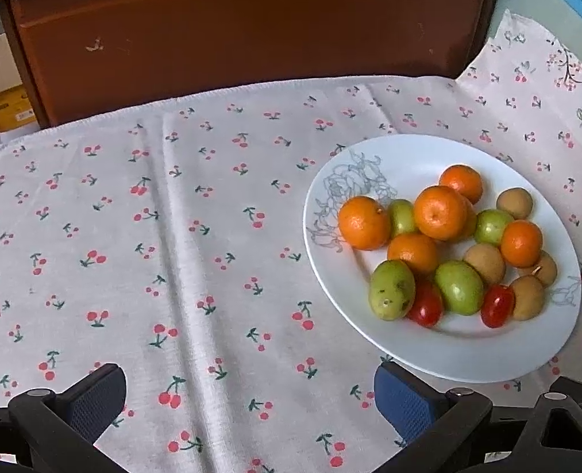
Operator: From the camera, how far is the spot at pixel x=536, y=234?
(1) 23.8 centimeters
(2) 14.5 centimeters
(3) 39.1 centimeters
(4) 64.1 centimeters
Robot: 1
Operator: Give me the range from the camera to the spot at pixel x=396, y=190.
(1) 31.3 centimeters
(2) 199.5 centimeters
(3) 58.0 centimeters
(4) 107.6 centimeters
Robot: 1
Operator: How much more distant than the spot at pixel x=523, y=209 is the spot at pixel x=336, y=95?
(1) 10.0 centimeters
(2) 2.8 centimeters
(3) 1.5 centimeters
(4) 5.3 centimeters
Robot: 1
Operator: closest to cam between the spot at pixel x=432, y=197 and the spot at pixel x=316, y=16?
(1) the spot at pixel x=432, y=197
(2) the spot at pixel x=316, y=16
Robot: 1
Operator: If I'm looking through this camera, how far away is the spot at pixel x=46, y=385?
(1) 67.3 centimeters
(2) 121.5 centimeters
(3) 37.3 centimeters
(4) 20.7 centimeters
Robot: 4
